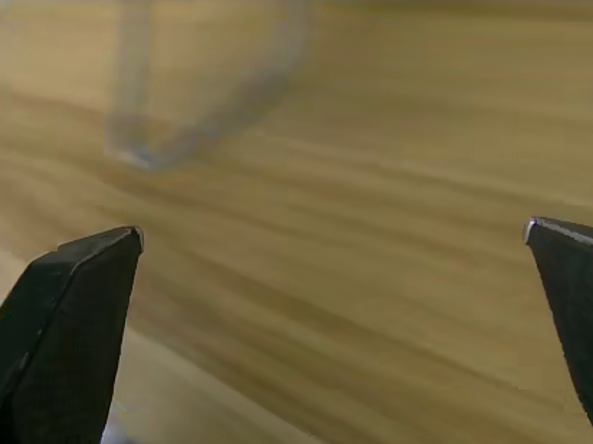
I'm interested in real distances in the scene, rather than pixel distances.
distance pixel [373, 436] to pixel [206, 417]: 9.7 centimeters.
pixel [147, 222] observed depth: 37.2 centimeters.
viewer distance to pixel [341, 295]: 28.1 centimeters.
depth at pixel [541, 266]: 10.3 centimeters.
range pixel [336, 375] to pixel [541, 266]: 18.3 centimeters.
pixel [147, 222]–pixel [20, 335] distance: 31.4 centimeters.
